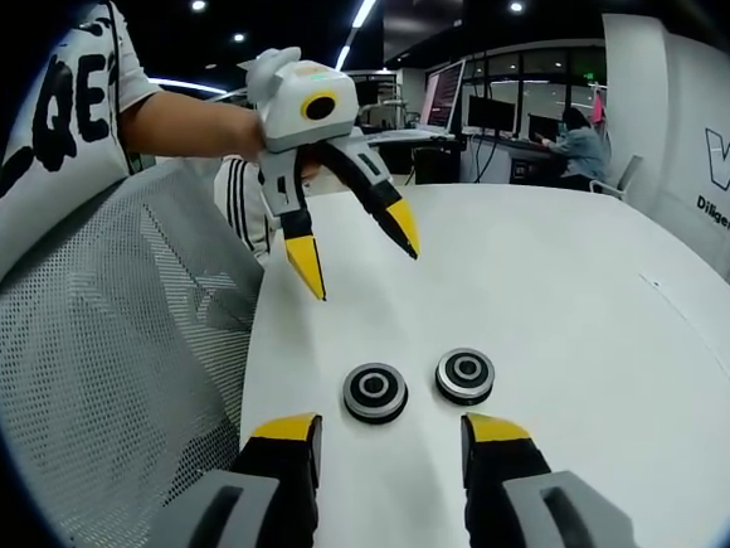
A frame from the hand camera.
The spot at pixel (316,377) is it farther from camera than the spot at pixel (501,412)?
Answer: Yes
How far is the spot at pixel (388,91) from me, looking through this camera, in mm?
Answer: Around 3746 millimeters.
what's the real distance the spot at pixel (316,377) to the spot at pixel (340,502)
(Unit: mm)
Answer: About 97 millimeters apart.
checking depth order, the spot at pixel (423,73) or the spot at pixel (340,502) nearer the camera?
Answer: Pretty sure it's the spot at pixel (340,502).
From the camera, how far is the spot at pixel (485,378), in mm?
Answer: The camera is 157 millimeters from the spot at pixel (485,378).
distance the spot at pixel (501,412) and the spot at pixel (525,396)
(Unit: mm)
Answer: 25 millimeters or so.
